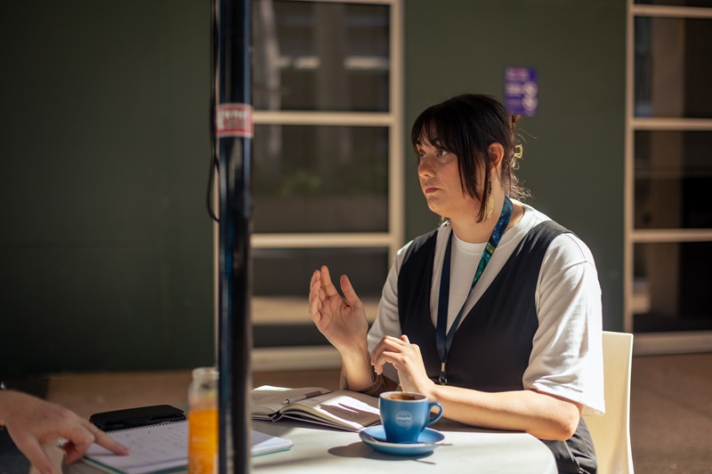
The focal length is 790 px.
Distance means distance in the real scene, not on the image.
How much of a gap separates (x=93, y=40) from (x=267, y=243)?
1.74 metres

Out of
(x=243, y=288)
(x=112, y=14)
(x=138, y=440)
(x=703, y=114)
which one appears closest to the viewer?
(x=243, y=288)

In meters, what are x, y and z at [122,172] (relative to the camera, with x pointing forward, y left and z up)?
(5.16, 1.53, 0.42)

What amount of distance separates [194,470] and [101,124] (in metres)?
4.37

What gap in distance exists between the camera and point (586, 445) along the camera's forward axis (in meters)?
1.62

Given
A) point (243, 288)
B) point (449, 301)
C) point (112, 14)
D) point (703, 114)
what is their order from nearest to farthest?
point (243, 288) → point (449, 301) → point (112, 14) → point (703, 114)

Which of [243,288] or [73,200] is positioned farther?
[73,200]

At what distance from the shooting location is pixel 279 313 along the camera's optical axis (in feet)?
18.0

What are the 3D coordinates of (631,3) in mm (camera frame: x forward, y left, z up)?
(5711, -2000, 1700)

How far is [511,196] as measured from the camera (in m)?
2.04

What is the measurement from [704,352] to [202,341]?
3.73m

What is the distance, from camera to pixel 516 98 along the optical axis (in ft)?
18.4

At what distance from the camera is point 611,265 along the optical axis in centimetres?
575

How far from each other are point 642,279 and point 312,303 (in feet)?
15.8

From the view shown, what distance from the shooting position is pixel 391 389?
1.86m

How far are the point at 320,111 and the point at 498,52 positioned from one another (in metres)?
1.34

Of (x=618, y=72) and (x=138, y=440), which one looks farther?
(x=618, y=72)

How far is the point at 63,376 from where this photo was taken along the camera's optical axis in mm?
5098

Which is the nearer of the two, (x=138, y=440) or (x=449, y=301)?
(x=138, y=440)

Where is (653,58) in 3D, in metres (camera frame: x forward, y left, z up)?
(5.89, -2.23, 1.34)

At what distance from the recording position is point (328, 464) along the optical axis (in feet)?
4.08

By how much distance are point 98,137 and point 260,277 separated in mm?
1416

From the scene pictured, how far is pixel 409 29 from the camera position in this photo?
545 cm
